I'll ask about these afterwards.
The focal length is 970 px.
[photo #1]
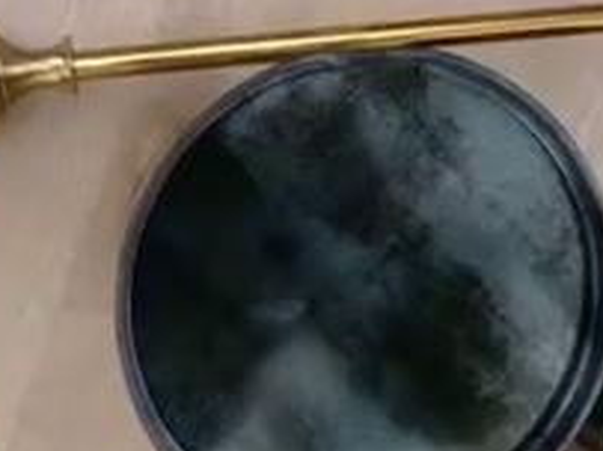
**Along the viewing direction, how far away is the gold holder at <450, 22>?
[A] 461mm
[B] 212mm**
B

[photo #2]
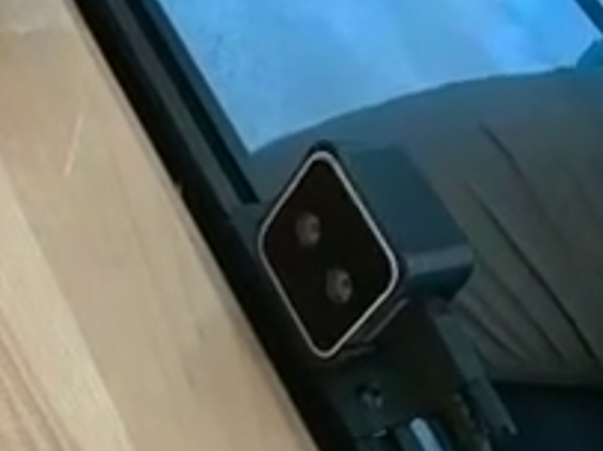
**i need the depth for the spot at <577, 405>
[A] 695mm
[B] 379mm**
A

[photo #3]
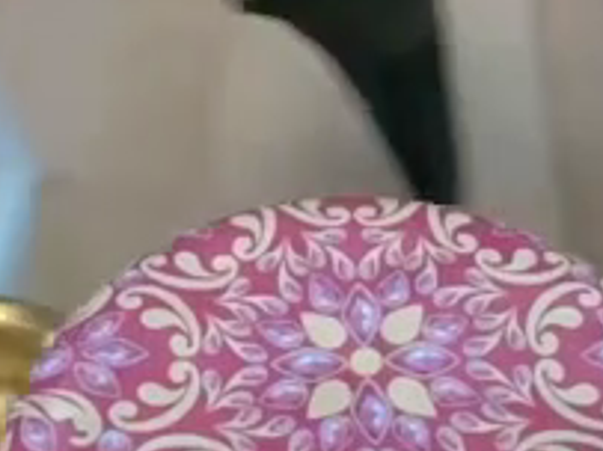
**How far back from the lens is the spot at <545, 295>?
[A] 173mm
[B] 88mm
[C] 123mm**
B

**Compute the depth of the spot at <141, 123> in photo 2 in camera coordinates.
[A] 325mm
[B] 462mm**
A

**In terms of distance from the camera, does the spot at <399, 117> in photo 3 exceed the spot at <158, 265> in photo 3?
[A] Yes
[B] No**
A

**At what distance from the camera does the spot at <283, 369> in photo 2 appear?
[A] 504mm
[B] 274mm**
B

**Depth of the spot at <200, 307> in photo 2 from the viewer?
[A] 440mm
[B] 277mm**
B

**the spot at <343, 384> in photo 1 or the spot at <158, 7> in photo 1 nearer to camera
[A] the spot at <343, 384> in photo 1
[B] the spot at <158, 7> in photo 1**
A

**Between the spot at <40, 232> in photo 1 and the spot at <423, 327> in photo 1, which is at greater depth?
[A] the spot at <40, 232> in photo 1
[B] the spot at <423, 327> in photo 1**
A

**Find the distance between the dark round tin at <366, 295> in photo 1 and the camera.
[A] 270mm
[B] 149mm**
B

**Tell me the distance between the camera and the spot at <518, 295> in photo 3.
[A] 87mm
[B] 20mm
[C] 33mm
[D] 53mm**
A

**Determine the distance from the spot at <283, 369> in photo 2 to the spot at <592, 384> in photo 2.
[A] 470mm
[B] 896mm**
A

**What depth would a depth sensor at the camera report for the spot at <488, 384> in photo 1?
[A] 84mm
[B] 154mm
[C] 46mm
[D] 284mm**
B

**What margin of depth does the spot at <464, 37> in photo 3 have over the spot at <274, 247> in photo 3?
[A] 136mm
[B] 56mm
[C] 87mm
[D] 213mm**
D

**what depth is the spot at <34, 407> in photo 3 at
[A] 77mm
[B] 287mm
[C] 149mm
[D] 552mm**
A

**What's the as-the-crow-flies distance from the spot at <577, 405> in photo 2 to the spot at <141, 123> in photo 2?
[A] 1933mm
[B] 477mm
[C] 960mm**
B

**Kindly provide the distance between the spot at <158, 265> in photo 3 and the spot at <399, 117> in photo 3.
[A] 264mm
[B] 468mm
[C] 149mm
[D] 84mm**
C

